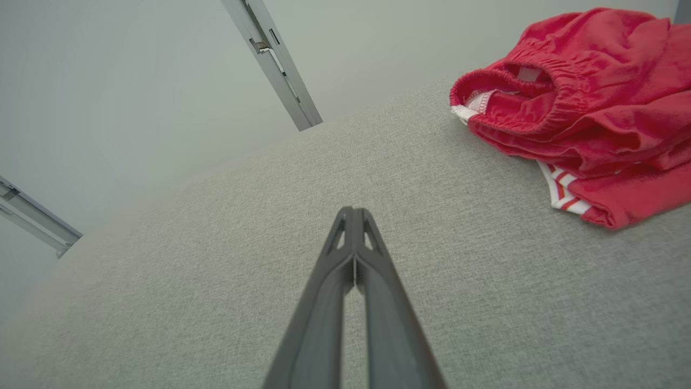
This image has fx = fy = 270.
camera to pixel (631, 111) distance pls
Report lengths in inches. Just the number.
5.2
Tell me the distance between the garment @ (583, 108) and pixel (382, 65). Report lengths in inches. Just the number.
22.5
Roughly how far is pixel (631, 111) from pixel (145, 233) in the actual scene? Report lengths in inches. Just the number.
20.3
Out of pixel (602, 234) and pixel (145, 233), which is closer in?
pixel (602, 234)
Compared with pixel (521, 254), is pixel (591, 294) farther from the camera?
No
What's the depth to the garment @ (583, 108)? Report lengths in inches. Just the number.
5.8
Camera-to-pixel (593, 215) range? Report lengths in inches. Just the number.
5.9
